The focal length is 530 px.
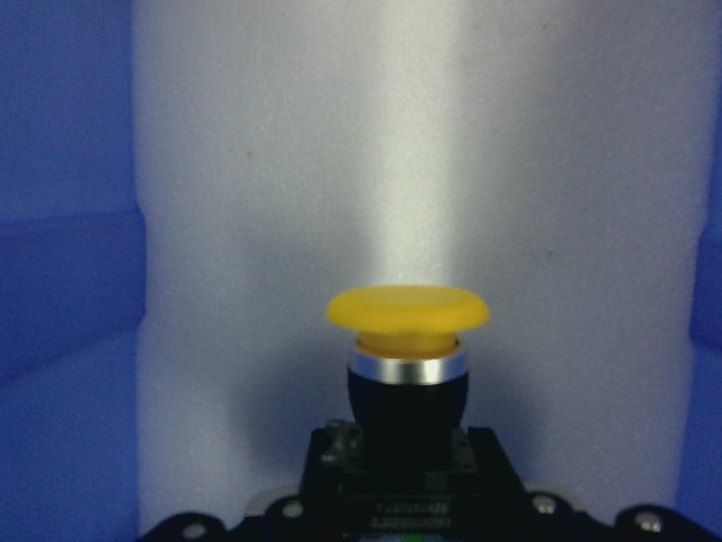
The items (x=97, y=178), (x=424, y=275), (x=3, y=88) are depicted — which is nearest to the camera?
(x=3, y=88)

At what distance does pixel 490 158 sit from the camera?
16.2 cm

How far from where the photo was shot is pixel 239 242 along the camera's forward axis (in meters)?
0.17

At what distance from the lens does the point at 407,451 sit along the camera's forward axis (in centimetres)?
12.5

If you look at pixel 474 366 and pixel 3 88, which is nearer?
pixel 3 88

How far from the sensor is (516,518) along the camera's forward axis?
107mm

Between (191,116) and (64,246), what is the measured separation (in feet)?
0.18

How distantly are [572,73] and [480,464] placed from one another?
116 millimetres

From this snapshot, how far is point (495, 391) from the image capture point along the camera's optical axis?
0.564 ft

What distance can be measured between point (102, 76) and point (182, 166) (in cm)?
3.2

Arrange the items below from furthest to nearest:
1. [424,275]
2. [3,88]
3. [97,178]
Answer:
[424,275] > [97,178] > [3,88]

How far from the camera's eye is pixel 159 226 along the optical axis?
166 millimetres

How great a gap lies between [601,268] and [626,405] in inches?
1.81

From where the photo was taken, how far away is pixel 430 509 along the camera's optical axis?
11.4 cm

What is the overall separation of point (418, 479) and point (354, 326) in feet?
0.13

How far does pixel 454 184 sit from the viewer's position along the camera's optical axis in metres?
0.16

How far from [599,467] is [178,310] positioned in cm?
14.6

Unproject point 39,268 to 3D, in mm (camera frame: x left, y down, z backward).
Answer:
(73, -1, -120)

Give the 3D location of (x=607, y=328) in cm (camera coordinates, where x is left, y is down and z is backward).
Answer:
(-7.8, 1.8, -16.9)

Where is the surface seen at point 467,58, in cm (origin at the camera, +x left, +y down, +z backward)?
(-3.2, -6.3, -15.9)

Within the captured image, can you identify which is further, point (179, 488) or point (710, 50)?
point (179, 488)

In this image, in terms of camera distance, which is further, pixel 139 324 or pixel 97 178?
pixel 139 324

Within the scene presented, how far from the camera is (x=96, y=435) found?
0.492 feet
